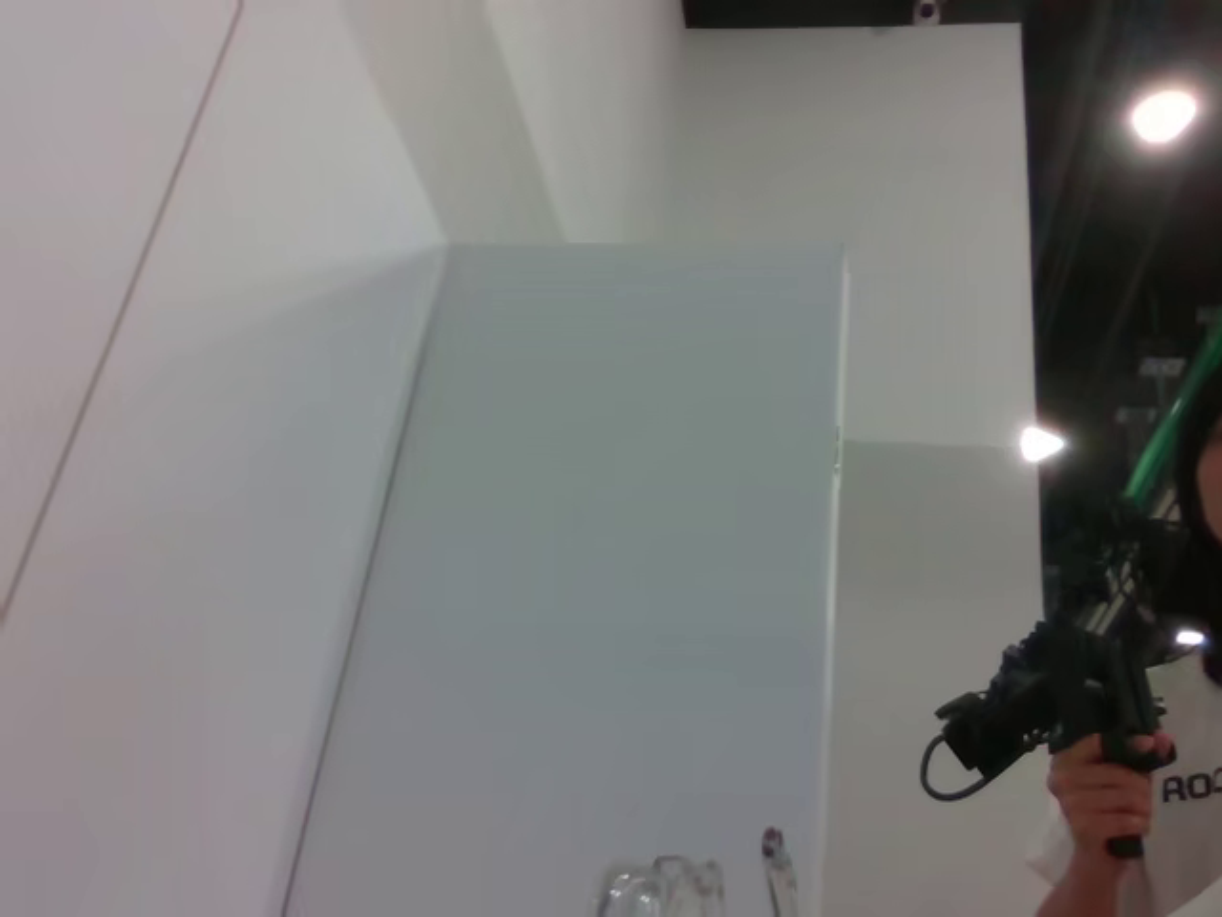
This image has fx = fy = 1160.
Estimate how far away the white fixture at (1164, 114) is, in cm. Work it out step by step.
Physical size ≈ 13.6 cm
Opposite edges: (1146, 96), (1181, 131)
Apparent size = √((1181 − 1146)² + (131 − 96)²) = 49 px
Depth = focal length × physical size ÷ apparent size = 1160 × 13.6 ÷ 49 = 322.0 cm
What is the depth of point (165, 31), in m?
0.663
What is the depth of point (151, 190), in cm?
65.4
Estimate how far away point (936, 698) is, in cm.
183.9
